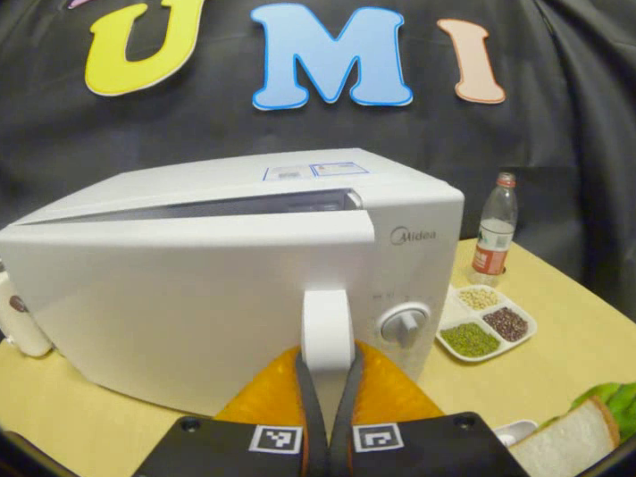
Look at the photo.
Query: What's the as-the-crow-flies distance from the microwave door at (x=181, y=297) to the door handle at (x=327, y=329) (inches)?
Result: It's about 3 inches.
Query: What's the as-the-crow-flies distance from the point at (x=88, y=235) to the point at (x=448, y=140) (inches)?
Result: It's about 27 inches.
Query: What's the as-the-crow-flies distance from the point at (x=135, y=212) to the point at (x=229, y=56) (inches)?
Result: It's about 20 inches.
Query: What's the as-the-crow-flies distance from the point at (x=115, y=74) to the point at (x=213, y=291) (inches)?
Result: It's about 25 inches.
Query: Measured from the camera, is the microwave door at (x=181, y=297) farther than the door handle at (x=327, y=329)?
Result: yes
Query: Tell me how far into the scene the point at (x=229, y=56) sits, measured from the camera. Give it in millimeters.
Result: About 470 millimeters.
